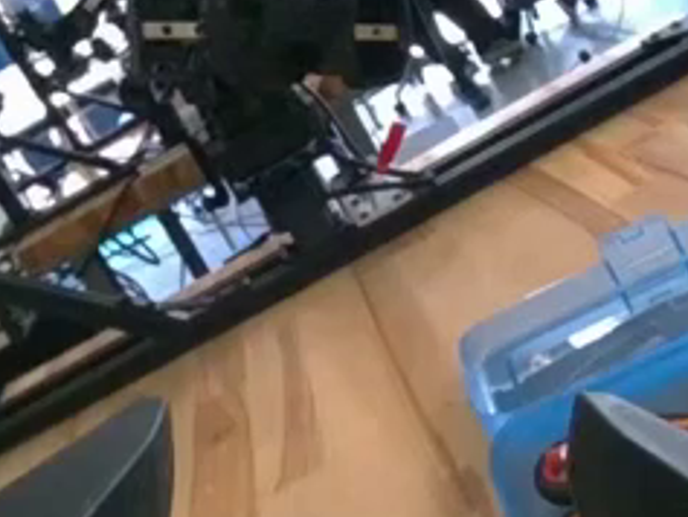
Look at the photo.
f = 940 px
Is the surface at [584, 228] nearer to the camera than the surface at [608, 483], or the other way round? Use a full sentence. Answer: Checking the surface at [608, 483] against the surface at [584, 228], the one with less depth is the surface at [608, 483].
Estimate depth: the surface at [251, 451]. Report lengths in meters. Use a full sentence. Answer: The range from the camera to the surface at [251, 451] is 0.550 m.
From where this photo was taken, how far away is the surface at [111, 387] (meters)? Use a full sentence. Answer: Measured from the camera, the surface at [111, 387] is 0.762 m away.
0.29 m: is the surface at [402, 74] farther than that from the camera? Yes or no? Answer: Yes
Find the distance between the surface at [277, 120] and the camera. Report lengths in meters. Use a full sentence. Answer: Relative to the camera, the surface at [277, 120] sits at a depth of 0.717 m.
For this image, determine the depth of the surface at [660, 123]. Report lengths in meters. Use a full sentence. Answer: The surface at [660, 123] appears at a camera distance of 0.691 m.
